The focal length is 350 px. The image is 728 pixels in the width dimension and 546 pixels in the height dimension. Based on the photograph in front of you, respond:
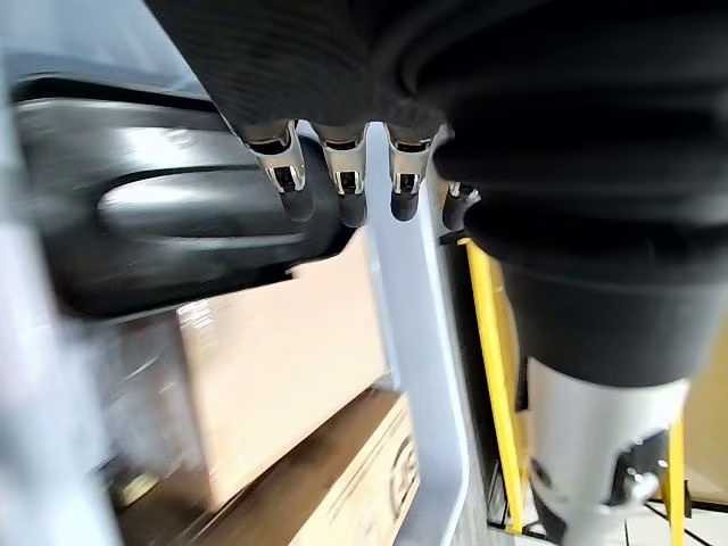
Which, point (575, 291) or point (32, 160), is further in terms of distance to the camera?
point (32, 160)

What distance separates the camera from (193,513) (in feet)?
0.781

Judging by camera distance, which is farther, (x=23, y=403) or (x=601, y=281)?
(x=23, y=403)

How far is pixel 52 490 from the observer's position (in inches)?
4.77

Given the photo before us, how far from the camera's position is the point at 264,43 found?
66 mm

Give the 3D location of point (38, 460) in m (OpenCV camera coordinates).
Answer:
(-0.113, 0.056, 0.120)

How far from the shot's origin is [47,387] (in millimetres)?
124

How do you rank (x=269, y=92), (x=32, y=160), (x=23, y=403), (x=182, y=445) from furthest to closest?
(x=182, y=445) → (x=32, y=160) → (x=23, y=403) → (x=269, y=92)

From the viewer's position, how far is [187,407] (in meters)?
0.219

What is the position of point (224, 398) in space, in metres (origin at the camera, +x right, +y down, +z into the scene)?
(-0.097, 0.069, 0.236)

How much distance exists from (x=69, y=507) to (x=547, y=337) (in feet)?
0.540

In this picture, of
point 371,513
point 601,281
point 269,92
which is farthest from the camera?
point 371,513

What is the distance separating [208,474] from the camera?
0.226 metres

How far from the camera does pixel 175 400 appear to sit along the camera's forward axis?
0.220 metres

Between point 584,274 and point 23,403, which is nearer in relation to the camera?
point 584,274

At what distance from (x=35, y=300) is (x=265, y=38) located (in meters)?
0.127

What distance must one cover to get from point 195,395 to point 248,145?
0.166 metres

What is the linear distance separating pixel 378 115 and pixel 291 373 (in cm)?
23.7

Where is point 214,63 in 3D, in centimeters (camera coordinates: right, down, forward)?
(-3.2, -4.7, 7.2)

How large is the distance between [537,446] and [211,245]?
21.3 centimetres

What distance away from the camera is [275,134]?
4.34 inches

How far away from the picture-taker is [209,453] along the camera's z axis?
22.6 centimetres

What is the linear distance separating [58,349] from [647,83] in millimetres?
245
